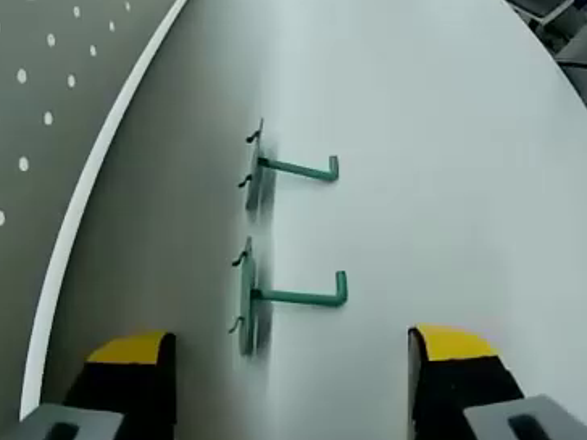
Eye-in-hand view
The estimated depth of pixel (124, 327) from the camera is 0.128m.
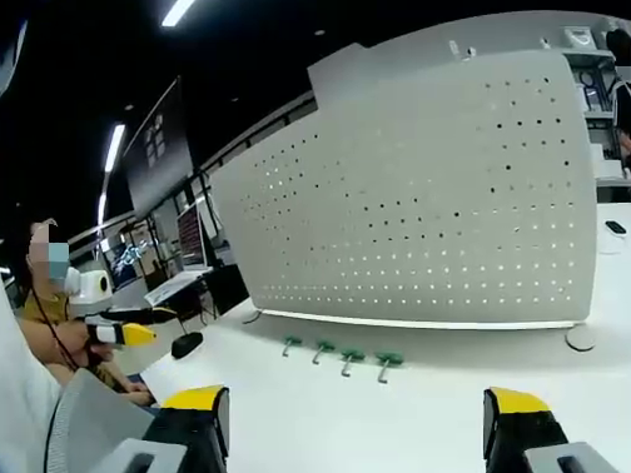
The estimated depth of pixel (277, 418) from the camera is 0.288m.
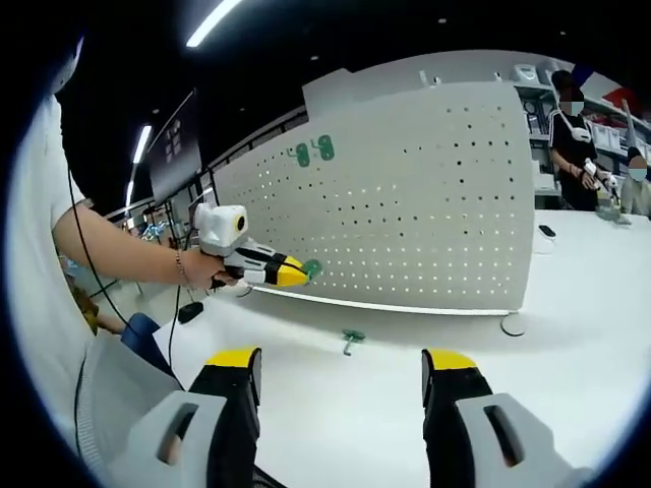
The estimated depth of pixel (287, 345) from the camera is 0.365m.
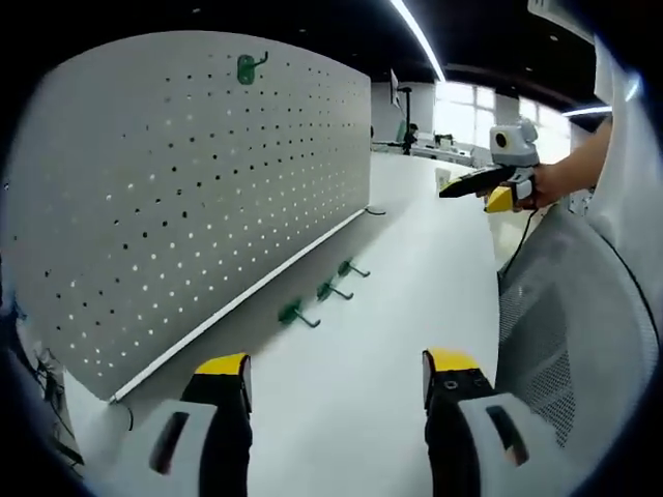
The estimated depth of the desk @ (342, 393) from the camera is 0.187m.
